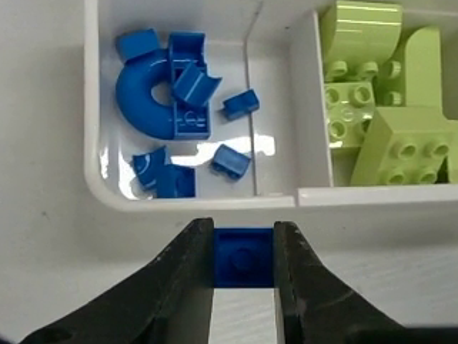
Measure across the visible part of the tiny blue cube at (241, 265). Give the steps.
Real span ≈ 1.5 cm
Opposite edges: (241, 229), (241, 287)
Span in the image = 287 - 229 = 58 px
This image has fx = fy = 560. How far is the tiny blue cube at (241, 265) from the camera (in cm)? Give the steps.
Depth = focal length * real span / span in the image = 560 * 1.5 / 58 = 14.5 cm
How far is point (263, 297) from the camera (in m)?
0.258
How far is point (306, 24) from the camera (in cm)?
25.5
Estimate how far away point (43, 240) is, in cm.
23.6
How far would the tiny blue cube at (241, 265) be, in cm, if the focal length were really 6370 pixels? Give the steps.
Depth = focal length * real span / span in the image = 6370 * 1.5 / 58 = 164.7 cm
